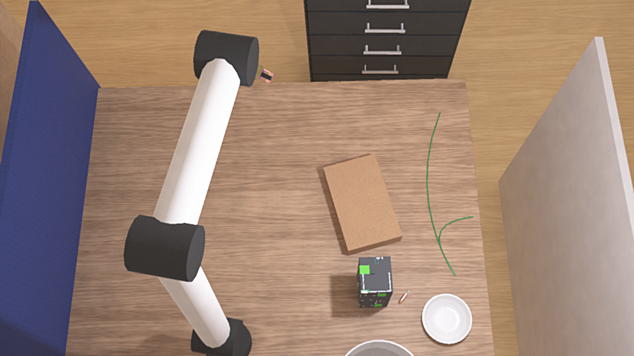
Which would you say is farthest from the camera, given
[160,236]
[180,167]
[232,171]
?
[232,171]

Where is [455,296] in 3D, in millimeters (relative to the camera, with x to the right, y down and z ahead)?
(330, 283, 1519)

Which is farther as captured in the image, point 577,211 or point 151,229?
point 577,211

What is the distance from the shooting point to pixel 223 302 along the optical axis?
155.7 cm

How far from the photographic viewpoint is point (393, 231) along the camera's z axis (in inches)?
61.18

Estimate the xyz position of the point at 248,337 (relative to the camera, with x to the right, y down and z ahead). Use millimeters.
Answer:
(-160, 375, 1491)

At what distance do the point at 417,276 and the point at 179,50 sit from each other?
5.659ft

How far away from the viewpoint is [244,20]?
286.8 cm

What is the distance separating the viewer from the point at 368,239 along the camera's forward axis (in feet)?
5.08

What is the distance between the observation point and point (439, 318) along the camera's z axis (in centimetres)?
152.2

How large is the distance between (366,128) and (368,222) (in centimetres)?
28.3

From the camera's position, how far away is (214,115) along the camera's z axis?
39.41 inches

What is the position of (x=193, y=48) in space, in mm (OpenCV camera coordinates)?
(-548, -576, 2825)

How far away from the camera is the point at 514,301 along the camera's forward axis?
236.7cm

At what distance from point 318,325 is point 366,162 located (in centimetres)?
42.3

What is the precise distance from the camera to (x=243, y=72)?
1.05 meters

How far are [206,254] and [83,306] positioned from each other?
1.055 feet

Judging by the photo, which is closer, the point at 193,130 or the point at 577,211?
the point at 193,130

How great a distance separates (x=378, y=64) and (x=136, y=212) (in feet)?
4.07

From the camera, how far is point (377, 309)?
1.54 metres

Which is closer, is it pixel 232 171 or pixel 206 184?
pixel 206 184

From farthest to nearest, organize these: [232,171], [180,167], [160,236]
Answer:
[232,171] → [180,167] → [160,236]

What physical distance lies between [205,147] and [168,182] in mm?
79
